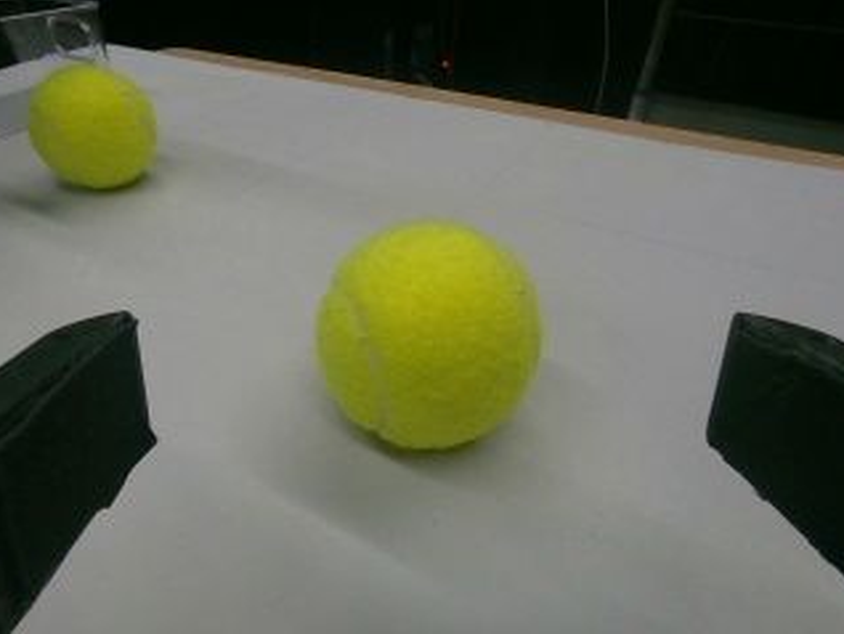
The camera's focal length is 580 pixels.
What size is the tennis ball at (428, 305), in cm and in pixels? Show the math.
Real size ≈ 6.2 cm
Edges: (428, 221), (428, 446)
Apparent size = 446 - 221 = 225 px
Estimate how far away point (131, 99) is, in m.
0.30
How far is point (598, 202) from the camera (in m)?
0.32
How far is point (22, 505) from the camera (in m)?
0.06
